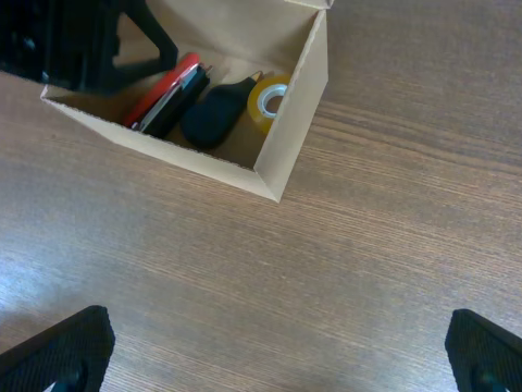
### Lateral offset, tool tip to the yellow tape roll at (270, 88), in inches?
left by 0.5 inches

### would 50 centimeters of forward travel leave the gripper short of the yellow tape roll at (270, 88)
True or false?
false

